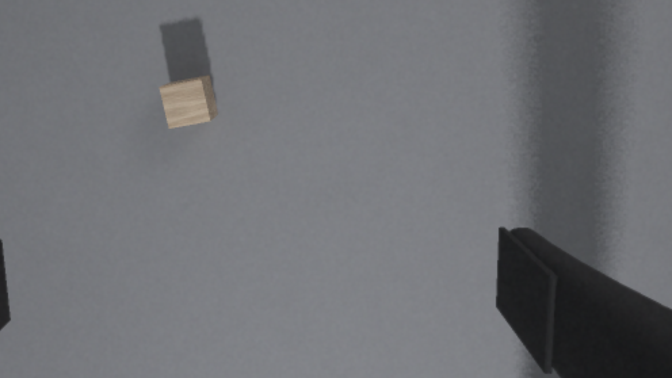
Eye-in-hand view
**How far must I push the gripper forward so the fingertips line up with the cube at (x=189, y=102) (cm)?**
About 26 centimeters

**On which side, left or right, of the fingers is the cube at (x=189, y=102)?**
Left

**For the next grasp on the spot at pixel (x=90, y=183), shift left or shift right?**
Left

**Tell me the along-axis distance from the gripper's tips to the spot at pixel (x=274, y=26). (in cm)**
About 28 centimeters

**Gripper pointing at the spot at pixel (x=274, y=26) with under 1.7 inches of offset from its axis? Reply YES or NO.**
NO

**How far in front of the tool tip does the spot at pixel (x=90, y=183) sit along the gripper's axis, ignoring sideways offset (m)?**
About 0.29 meters

